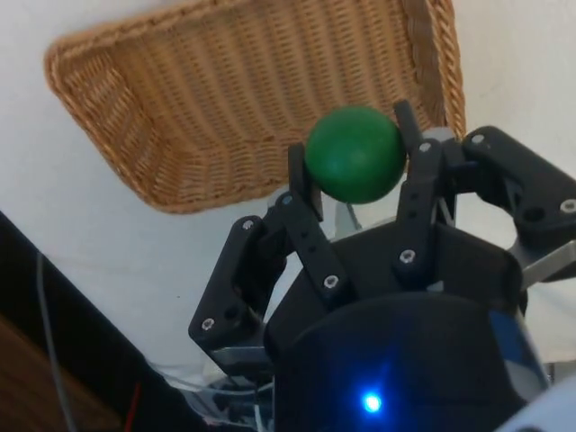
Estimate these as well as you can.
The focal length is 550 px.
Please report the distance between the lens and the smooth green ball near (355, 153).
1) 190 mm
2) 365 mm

1

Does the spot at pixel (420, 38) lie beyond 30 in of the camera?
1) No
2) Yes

1

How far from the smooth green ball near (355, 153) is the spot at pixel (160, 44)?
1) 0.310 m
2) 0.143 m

1

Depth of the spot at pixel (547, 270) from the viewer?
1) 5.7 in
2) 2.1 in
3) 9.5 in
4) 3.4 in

1

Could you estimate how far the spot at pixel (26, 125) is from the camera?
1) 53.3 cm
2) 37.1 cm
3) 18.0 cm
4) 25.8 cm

1

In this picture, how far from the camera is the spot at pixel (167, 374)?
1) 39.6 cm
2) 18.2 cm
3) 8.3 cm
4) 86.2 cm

4

